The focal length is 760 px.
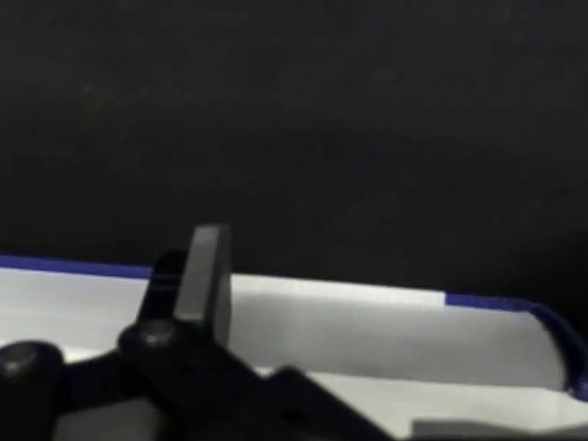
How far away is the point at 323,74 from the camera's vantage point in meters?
0.16

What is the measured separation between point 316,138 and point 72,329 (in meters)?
0.07

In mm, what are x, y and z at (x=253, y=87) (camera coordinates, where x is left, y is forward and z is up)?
(9, 161, 29)

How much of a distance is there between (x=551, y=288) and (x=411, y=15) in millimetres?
69

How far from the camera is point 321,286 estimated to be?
6.96 inches

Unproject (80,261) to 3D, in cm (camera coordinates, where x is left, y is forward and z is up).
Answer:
(5.0, 18.0, -0.9)

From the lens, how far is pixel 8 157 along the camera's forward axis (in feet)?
0.56

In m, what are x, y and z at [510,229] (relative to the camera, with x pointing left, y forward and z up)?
(-0.047, 0.168, -0.002)

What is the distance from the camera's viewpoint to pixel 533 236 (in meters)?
0.17

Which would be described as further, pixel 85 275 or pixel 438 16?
pixel 85 275

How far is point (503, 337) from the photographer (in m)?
0.17

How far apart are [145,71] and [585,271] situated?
0.11m

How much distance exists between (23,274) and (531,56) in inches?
4.90

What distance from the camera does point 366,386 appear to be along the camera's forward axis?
0.17m

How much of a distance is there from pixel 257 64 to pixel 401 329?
0.07 m

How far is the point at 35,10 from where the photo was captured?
15.8 cm

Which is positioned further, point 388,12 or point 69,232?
point 69,232

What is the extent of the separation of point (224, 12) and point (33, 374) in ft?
0.27

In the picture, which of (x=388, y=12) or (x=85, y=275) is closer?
(x=388, y=12)

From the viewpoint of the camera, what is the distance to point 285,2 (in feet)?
0.50

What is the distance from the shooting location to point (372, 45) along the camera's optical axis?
0.16 m
